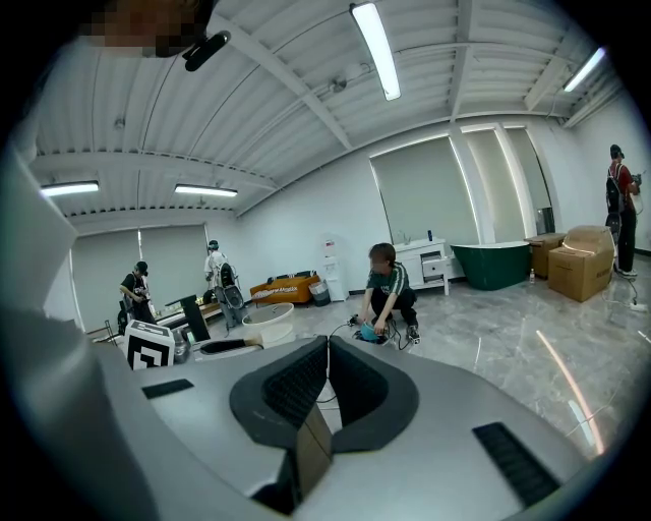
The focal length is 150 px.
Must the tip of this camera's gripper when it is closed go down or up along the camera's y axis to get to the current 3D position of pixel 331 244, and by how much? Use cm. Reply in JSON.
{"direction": "up", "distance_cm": 36.2}

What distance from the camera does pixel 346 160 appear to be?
8.895ft

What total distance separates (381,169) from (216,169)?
2.964 m

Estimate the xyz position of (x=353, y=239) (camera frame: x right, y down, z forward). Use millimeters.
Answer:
(500, -420, 2945)

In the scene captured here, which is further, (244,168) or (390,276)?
(244,168)

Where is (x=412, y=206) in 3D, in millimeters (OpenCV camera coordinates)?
(1479, -964, 2397)

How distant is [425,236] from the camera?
7.835 ft

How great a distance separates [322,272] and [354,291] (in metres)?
0.805

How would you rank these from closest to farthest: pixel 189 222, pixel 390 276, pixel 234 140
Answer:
pixel 390 276 < pixel 234 140 < pixel 189 222

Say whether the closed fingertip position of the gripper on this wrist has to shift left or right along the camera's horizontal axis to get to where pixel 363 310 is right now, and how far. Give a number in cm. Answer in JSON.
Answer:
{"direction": "right", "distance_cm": 35.6}

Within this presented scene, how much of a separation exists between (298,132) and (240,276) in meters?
4.016

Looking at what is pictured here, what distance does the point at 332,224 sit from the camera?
308.2 centimetres

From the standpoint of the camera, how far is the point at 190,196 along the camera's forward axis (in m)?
2.618

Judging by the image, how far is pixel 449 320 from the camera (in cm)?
133.7

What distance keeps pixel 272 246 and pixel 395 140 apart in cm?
366.4

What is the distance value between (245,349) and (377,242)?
2798 millimetres

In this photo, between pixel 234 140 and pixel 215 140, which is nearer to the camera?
pixel 215 140

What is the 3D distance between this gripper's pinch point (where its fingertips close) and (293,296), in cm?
299.0

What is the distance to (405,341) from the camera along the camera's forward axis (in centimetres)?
126.5

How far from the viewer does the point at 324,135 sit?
7.088ft

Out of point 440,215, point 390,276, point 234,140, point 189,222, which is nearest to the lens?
point 390,276

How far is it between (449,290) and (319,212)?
2782 mm

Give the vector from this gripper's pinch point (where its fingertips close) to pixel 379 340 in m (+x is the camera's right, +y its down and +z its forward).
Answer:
(0.465, 0.646, 1.117)

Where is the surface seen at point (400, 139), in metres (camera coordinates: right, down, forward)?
(1.322, -2.218, 2.213)

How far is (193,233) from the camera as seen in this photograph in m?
3.296

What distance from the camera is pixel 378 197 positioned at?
2604 mm
